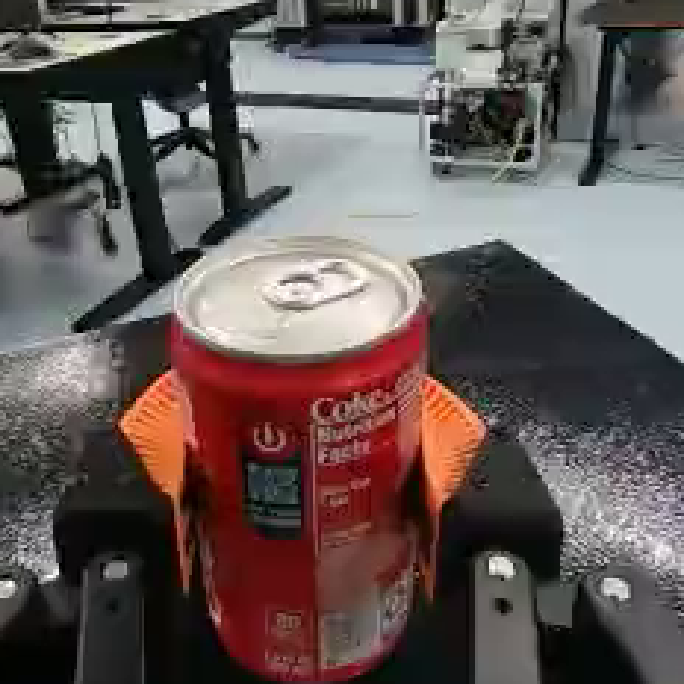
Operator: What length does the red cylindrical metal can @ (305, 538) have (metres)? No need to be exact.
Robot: 0.11
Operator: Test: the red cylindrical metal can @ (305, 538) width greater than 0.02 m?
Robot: yes
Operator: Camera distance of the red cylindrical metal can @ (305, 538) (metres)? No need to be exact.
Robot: 0.16
